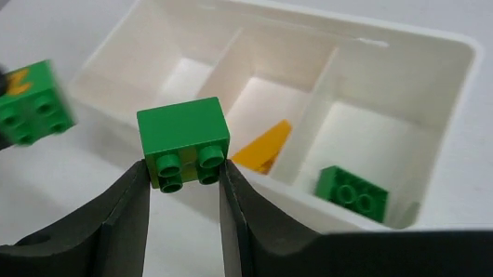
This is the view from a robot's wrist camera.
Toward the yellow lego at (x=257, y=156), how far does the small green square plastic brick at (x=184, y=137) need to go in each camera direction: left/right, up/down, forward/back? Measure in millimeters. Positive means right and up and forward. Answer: (51, -22, 159)
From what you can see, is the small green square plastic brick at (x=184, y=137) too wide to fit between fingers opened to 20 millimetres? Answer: yes
